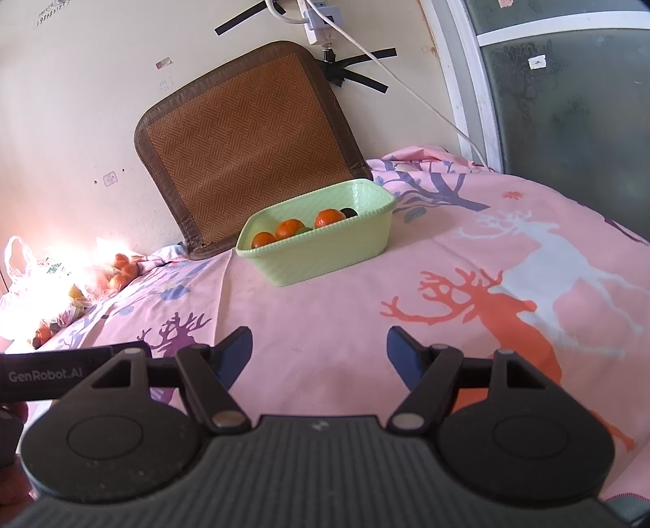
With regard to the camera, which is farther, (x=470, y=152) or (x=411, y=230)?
(x=470, y=152)

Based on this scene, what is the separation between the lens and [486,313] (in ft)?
0.64

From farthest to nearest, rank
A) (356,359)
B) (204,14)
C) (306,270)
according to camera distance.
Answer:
1. (204,14)
2. (306,270)
3. (356,359)

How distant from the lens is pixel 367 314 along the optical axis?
0.788ft

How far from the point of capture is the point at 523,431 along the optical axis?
0.04m

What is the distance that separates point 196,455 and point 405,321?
0.20 meters

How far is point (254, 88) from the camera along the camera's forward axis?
0.49m

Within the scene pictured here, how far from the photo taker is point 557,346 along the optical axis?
0.15m

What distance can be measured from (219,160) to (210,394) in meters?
0.55

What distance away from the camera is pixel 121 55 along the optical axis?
410 millimetres

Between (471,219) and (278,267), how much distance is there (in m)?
0.23

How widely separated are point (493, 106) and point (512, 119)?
4.6cm

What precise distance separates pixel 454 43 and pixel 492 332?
1.978 ft

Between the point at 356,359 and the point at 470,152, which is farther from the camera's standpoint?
the point at 470,152

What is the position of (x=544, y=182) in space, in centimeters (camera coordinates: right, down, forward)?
(41.6, -14.6, 43.1)

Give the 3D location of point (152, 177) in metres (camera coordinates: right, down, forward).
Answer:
(-0.333, -0.169, 0.526)

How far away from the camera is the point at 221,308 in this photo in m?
0.31

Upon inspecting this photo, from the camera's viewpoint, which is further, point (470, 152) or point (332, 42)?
point (470, 152)

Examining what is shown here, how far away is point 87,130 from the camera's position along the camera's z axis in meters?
0.46

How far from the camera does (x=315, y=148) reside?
545mm

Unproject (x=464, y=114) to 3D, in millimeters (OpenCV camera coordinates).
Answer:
(313, -316, 543)

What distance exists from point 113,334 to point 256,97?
462mm

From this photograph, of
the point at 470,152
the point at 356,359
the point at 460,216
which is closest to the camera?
the point at 356,359
